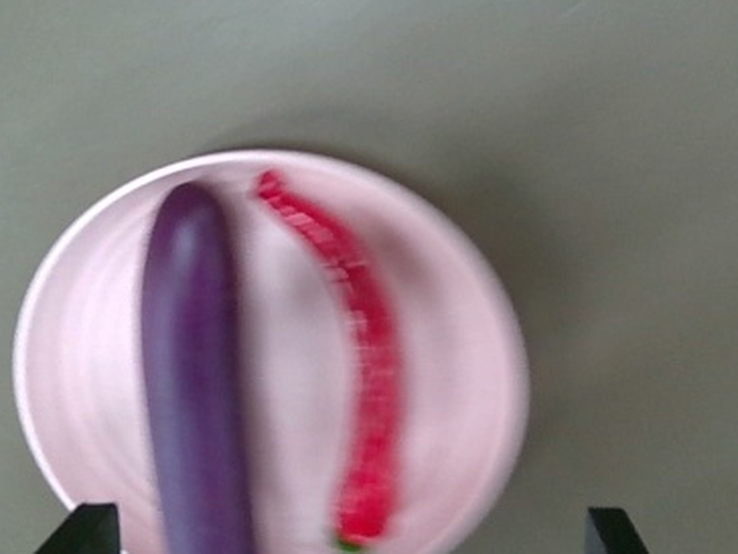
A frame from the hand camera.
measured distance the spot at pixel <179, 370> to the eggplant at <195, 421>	0.020 meters
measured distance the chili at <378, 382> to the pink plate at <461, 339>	0.037 meters
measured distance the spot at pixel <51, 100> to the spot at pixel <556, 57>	0.191 meters
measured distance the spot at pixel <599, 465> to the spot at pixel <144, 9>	0.263 meters
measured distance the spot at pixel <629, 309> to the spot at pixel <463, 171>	0.090 meters
